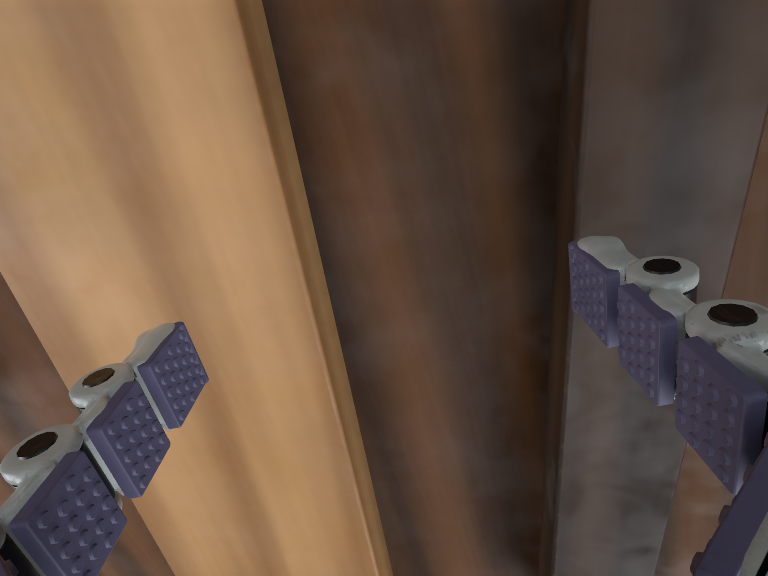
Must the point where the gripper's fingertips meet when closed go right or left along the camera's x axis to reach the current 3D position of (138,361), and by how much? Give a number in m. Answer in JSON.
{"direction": "left", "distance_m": 0.063}

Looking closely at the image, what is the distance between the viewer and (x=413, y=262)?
0.212 m

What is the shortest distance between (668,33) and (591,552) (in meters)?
0.226

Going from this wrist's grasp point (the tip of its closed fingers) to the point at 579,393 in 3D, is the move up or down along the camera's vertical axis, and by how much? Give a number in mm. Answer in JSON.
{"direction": "down", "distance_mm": 33}

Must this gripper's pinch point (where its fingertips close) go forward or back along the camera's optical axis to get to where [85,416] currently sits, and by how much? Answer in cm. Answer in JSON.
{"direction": "back", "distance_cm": 3.9}

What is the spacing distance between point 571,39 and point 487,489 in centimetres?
22.8

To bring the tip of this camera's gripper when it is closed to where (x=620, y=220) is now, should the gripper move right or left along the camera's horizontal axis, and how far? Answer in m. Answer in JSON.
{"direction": "right", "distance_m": 0.077}

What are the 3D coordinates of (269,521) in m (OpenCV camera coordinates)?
(-0.062, 0.127, 0.265)

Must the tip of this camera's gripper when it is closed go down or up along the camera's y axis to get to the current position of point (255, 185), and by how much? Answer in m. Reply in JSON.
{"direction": "up", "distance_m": 0.044}

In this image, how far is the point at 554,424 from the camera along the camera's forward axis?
0.216m

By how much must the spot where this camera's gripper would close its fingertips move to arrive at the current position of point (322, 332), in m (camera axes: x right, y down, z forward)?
(-0.024, 0.011, 0.058)

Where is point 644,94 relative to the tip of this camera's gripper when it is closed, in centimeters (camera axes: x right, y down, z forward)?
(7.5, -6.2, -1.3)

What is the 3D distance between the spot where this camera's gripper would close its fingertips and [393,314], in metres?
0.077

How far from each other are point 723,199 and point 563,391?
3.43 inches

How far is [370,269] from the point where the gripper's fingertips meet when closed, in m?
0.068

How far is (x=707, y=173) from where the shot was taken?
0.145 m

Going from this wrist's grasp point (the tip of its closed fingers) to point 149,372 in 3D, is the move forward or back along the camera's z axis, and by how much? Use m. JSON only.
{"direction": "back", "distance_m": 0.021}

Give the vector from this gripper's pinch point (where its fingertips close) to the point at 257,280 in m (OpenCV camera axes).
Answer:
(-0.048, -0.011, 0.042)

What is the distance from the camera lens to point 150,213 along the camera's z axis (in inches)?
7.19

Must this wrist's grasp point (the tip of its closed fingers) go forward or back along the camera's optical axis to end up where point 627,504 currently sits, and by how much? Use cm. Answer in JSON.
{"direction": "forward", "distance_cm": 6.9}
